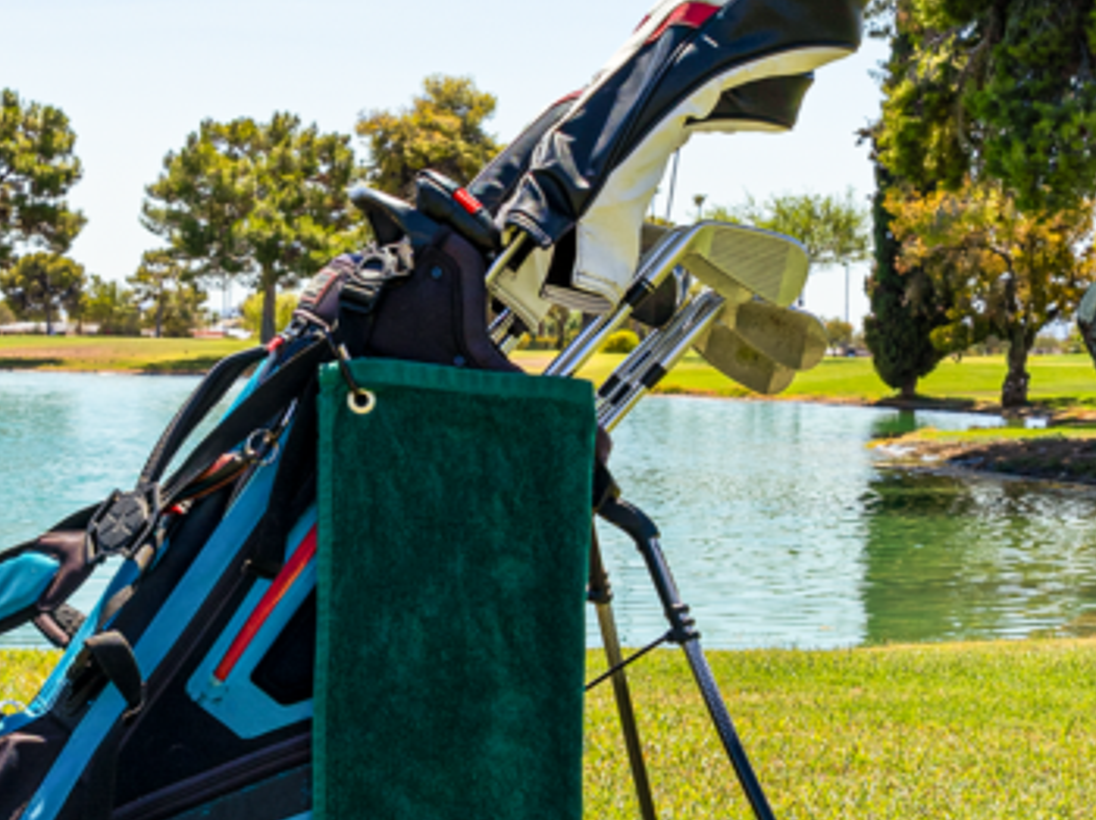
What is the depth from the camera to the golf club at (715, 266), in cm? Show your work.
Edges: (563, 350), (819, 358)
Physical size across the line of sight ≈ 36.0 cm
Size in pixels = sqrt((819 - 563)^2 + (358 - 350)^2) = 256 px
Focal length ≈ 1610 px
Depth = focal length * physical size / size in pixels = 1610 * 36.0 / 256 = 226.4 cm
